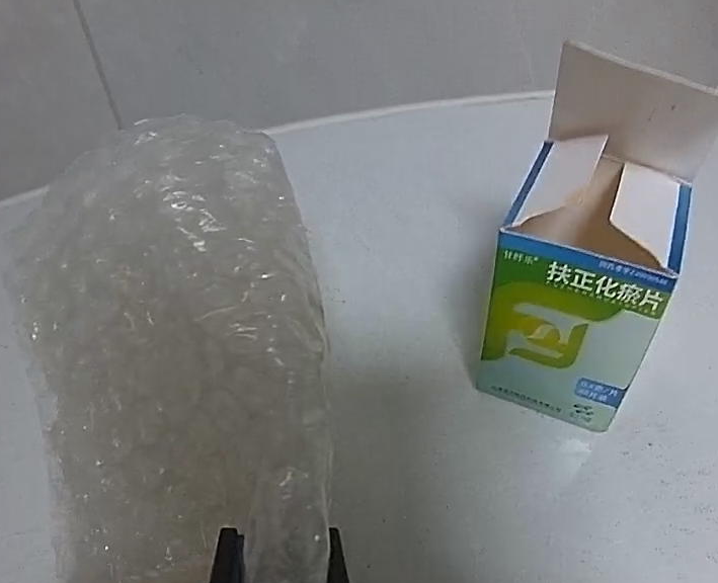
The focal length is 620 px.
Input: From the camera's viewpoint, is pixel (547,445) closer in than pixel (600,561)?
Output: no
Input: Report the depth value at pixel (40,492). In mm, please.
Output: 189 millimeters
Input: What is the depth value of pixel (26,547)? In mm, please.
Output: 175 millimeters
Input: What distance separates pixel (648,495) from the camera? In mm, please.
Output: 183 millimeters
Input: how far between pixel (648,495) and pixel (716,561)
In mm, please.
Output: 33 millimeters
Input: What's the distance to pixel (626,501) from the camera position? In mm, please.
Output: 182 millimeters
Input: Next, the distance between pixel (600,561) and pixel (40,492). In mm, please.
Output: 189 millimeters
Input: Guess how far pixel (716,561) is from the lens. In mm, please.
Output: 166 millimeters
